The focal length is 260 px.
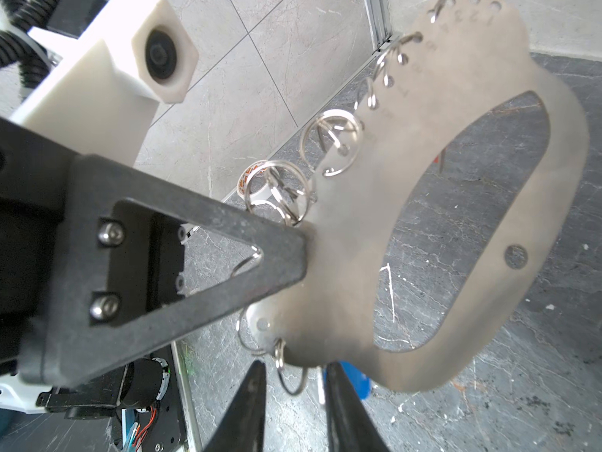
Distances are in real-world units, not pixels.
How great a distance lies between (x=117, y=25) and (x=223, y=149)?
1.690 ft

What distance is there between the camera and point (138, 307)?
0.089 metres

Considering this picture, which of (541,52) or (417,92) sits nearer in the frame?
(417,92)

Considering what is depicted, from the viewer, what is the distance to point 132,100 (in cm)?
11.3

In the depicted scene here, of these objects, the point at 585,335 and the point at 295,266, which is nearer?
the point at 295,266

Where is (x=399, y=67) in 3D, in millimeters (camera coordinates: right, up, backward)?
(37, 55, -96)

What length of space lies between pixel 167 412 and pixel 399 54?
47.6 centimetres

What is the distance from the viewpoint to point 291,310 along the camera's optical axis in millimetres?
92

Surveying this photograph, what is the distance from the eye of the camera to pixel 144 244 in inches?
3.64

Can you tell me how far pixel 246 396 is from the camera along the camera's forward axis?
2.92 inches

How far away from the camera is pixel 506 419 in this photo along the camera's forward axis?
22.9 cm

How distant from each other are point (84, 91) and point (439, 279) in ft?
1.112

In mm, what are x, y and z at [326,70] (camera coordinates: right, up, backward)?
(59, 352, -619)

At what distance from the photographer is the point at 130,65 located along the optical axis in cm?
10.0

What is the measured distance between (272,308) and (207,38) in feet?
1.770

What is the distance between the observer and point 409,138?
9.5 centimetres

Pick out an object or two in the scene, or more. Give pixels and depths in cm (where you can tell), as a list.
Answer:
- flat grey tag (345, 265): 9.2 cm
- blue key (353, 379)
- small ring (292, 379)

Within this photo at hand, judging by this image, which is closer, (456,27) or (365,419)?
(365,419)
